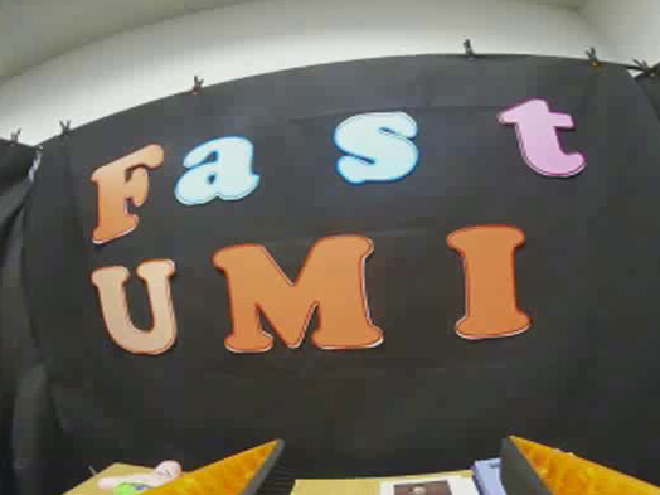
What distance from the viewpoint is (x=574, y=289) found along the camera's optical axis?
0.778 metres

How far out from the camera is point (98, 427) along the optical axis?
0.961 m

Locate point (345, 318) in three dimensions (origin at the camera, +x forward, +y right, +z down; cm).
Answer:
(86.1, 3.2, 17.0)

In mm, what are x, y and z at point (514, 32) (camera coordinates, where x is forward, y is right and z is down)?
(1290, 654, -1002)

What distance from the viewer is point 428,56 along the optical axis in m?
0.939

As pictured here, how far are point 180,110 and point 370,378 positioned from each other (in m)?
0.938

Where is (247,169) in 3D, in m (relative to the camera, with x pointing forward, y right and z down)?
(0.957, -0.199, -0.215)

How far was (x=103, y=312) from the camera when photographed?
3.255 feet

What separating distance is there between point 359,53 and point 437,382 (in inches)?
49.28

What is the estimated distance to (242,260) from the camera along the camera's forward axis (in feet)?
3.033

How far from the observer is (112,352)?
974 mm

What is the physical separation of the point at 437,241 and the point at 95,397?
1040 mm

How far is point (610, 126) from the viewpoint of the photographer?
82.2 centimetres

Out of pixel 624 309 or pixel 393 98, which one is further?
pixel 393 98

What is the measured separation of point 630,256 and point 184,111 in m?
1.203

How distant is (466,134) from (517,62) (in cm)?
30.6

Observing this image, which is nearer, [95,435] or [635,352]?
[635,352]

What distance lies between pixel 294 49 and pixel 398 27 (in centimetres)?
39.5

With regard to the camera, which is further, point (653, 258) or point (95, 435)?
point (95, 435)

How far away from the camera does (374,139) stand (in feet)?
2.999

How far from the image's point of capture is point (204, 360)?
0.913m
